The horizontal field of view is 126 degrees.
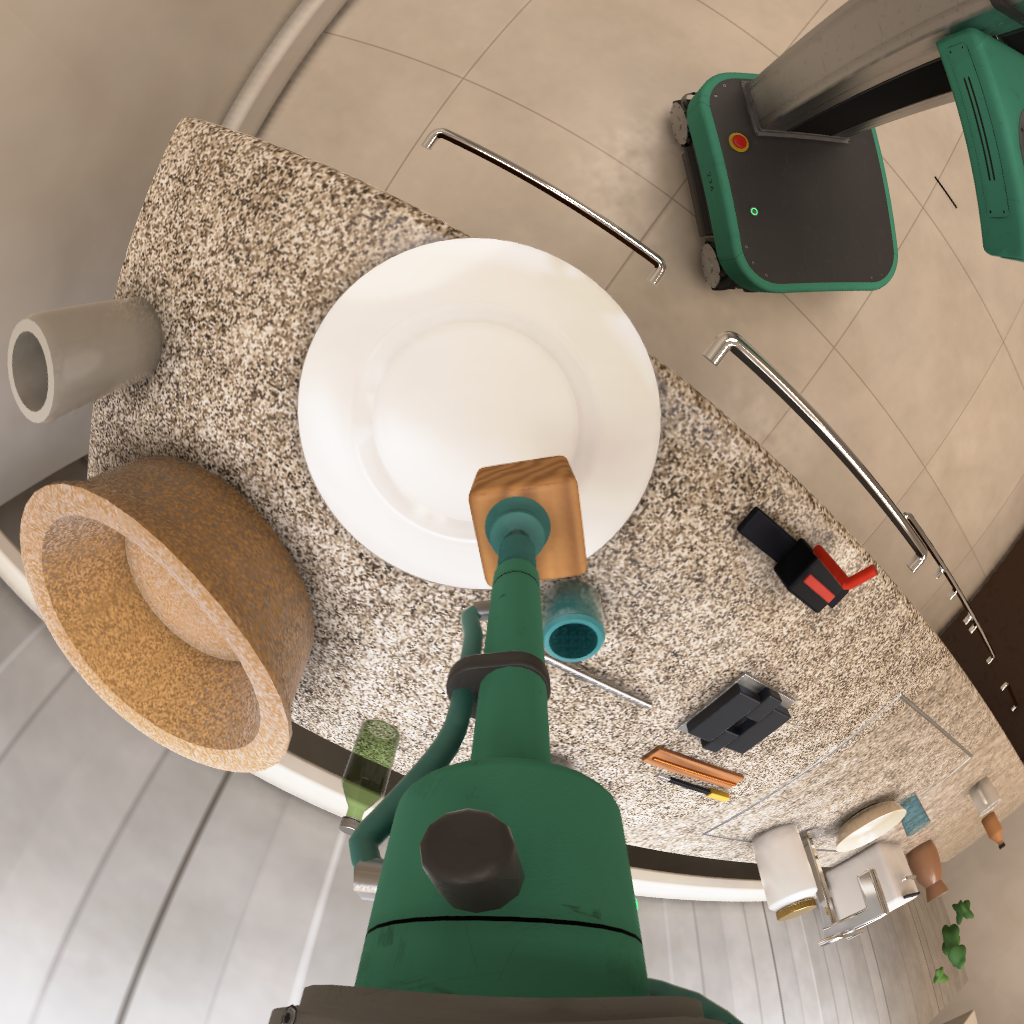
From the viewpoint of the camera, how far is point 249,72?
0.72 metres

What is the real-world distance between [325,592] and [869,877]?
1.11 m

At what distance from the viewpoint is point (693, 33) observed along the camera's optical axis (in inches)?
28.48

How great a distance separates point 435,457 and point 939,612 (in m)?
2.44

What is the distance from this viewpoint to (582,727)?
1.772 ft

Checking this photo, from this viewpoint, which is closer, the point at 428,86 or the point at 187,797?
the point at 187,797

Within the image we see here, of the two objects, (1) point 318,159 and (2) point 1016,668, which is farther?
(2) point 1016,668

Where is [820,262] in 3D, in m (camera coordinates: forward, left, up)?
(0.793, -0.702, 0.568)

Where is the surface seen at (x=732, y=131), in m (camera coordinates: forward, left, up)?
(0.685, -0.472, 0.815)

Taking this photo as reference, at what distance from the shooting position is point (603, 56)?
79.7 cm

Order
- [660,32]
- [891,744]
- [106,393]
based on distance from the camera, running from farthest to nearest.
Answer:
1. [660,32]
2. [891,744]
3. [106,393]

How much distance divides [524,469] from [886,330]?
4.981ft

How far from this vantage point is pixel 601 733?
54.5cm

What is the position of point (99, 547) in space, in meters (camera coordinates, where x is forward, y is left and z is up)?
(0.411, 0.503, -0.043)

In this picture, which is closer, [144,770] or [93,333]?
[93,333]

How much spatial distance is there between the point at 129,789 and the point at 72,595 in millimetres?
285

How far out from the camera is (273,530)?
43.0 centimetres

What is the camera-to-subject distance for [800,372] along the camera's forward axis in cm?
115.4

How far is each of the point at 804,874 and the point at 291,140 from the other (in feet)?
7.05

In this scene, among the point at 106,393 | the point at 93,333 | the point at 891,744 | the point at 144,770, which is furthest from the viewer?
the point at 891,744

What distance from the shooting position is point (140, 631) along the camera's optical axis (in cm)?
47.8

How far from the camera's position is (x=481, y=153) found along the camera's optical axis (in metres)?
0.48

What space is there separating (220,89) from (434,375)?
1.27 meters
